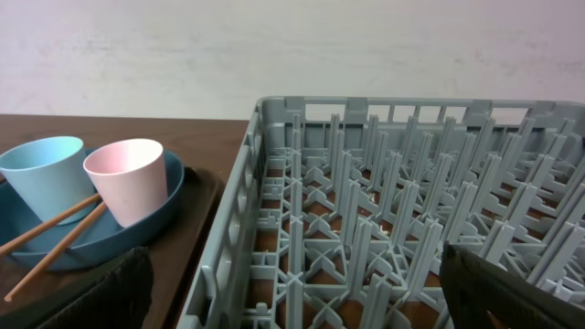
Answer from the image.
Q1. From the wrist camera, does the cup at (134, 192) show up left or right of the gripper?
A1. Left

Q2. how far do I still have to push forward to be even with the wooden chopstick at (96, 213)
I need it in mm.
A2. 187 mm

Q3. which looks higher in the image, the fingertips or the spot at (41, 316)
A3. The fingertips

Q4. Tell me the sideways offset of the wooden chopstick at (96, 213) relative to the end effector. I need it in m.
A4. Left: 0.205 m

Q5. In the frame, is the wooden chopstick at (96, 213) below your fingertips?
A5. No

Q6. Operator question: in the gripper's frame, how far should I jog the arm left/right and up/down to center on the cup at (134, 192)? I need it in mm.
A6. Left: 156 mm / down: 79 mm

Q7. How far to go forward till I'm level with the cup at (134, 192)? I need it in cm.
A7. 18.4 cm

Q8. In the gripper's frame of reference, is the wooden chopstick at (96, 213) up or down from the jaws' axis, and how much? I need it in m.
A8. Down: 0.106 m

